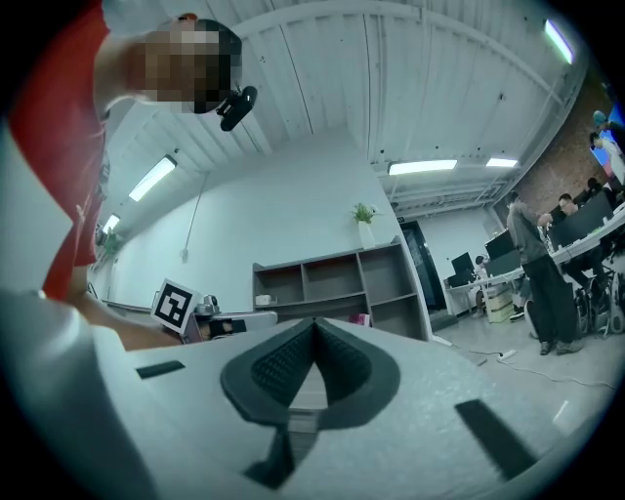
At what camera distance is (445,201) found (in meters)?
2.992

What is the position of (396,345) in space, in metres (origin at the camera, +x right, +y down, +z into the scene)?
(0.044, 0.053, 0.064)

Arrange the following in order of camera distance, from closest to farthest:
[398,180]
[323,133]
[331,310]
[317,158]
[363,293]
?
[363,293], [331,310], [317,158], [323,133], [398,180]

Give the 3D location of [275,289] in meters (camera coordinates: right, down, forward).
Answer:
(-0.250, 0.282, 0.917)

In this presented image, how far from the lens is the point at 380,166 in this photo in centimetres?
212.2

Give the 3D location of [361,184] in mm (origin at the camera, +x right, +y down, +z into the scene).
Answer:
(382, -500, 1105)

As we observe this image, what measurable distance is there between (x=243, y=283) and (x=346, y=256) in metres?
0.753

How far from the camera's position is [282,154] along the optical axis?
1.500 meters

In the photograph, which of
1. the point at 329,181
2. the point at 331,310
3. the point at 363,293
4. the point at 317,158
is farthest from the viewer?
the point at 317,158

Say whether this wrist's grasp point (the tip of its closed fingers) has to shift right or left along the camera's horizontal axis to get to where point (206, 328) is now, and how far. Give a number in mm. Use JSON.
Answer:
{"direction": "left", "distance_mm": 150}

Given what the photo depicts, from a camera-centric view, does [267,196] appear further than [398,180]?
No

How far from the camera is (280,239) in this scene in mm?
1066

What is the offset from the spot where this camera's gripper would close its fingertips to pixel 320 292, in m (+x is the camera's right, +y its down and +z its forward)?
(0.045, 0.225, 0.754)

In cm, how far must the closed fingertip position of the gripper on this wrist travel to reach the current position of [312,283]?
80.4

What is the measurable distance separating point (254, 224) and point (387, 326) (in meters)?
1.202

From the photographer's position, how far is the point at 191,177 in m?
1.785

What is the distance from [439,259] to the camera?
3040mm

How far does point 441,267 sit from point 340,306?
3698 mm

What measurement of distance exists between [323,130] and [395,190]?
183.4 centimetres

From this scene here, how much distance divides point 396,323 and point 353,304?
0.901 feet

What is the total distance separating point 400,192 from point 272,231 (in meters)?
2.736

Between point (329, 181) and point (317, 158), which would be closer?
point (329, 181)

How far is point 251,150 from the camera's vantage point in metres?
1.684

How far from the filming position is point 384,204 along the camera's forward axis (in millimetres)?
992

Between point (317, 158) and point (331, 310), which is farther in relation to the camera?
point (317, 158)

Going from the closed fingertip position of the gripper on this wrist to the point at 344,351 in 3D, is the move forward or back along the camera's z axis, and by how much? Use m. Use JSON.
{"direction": "back", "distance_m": 0.032}

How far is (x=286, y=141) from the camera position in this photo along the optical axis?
1623mm
